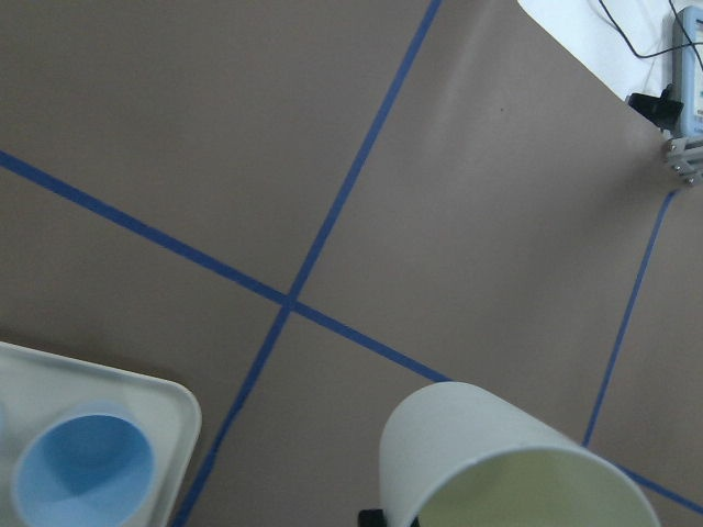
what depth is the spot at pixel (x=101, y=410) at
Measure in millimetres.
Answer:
373 mm
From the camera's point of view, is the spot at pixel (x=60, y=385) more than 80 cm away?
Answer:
No
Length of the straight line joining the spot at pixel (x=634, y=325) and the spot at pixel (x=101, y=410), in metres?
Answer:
0.600 m
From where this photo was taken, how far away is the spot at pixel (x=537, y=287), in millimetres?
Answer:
569 mm
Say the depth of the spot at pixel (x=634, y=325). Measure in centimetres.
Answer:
63.9 cm
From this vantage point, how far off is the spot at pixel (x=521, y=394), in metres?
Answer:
0.555 m
